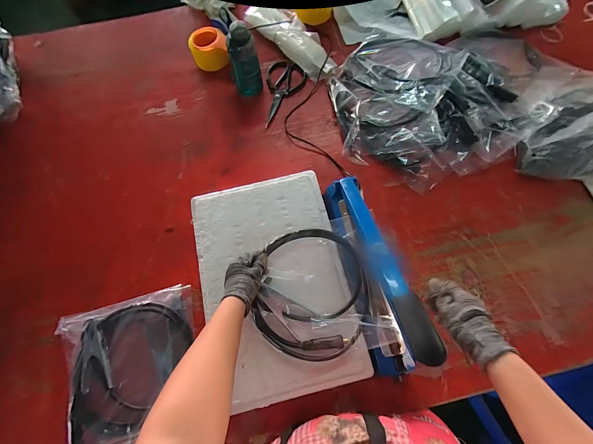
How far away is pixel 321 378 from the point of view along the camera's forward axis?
0.48 m

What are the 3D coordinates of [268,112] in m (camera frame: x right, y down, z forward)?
(-0.073, -0.291, 0.727)

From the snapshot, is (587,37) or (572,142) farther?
(587,37)

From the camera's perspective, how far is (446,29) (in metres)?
0.77

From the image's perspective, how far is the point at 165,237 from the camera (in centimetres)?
62.6

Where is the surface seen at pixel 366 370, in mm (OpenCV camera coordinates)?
(125, 266, 493)

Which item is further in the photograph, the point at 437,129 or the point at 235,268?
the point at 437,129

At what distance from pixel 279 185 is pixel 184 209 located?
9.35 inches

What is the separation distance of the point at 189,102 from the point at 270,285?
0.54m

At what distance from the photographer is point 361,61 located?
2.464 feet

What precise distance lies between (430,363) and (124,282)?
605 millimetres

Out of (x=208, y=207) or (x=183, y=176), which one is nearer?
(x=208, y=207)

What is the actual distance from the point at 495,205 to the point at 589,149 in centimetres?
22.7

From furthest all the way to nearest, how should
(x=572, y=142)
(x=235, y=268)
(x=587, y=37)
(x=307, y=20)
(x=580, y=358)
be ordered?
(x=587, y=37)
(x=307, y=20)
(x=572, y=142)
(x=580, y=358)
(x=235, y=268)

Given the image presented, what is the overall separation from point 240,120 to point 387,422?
2.313 feet

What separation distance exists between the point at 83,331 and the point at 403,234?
684 millimetres

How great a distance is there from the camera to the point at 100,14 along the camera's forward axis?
64.31 inches

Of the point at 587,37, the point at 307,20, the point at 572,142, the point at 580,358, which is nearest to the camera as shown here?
the point at 580,358

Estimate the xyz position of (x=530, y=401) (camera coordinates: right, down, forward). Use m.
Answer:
(0.257, 0.198, 0.303)

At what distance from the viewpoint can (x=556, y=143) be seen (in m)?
0.64

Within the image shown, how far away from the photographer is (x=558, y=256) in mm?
591

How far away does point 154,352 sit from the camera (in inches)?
21.91

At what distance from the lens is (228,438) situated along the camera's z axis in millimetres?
507
